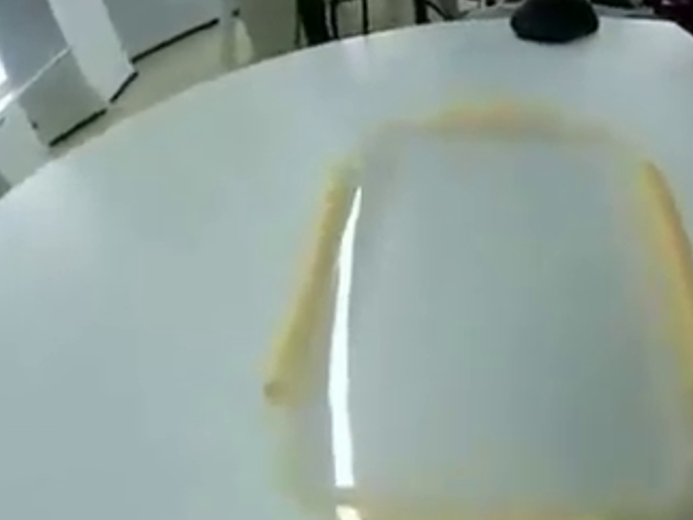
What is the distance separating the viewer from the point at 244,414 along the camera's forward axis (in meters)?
0.160

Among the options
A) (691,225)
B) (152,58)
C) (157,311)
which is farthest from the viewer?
(152,58)

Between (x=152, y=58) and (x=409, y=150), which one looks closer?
(x=409, y=150)

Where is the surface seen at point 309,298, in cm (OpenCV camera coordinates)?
(-1.5, 1.5, 18.6)

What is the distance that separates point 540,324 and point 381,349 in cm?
5.7

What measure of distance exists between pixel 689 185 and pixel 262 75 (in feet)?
1.151

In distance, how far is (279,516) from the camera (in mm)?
130

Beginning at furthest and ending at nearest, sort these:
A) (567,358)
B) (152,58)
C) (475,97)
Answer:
(152,58)
(475,97)
(567,358)

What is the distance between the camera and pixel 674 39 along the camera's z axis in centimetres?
29.3

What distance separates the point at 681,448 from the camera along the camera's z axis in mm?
101

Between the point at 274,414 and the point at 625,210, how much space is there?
167mm

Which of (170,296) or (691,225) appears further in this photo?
(170,296)

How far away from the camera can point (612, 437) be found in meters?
0.112

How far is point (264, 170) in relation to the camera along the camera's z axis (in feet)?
0.875

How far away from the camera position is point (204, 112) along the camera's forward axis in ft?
1.221

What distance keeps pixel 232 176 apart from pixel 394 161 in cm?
10.4

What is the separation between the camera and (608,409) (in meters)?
0.118

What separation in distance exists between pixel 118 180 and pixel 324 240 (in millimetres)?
237

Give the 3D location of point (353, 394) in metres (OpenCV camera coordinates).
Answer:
(0.002, 0.045, 0.151)

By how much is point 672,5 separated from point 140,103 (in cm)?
330.4

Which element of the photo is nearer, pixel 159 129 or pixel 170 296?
pixel 170 296

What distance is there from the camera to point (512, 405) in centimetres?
13.0

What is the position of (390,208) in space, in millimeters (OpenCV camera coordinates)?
(19, -24, 209)
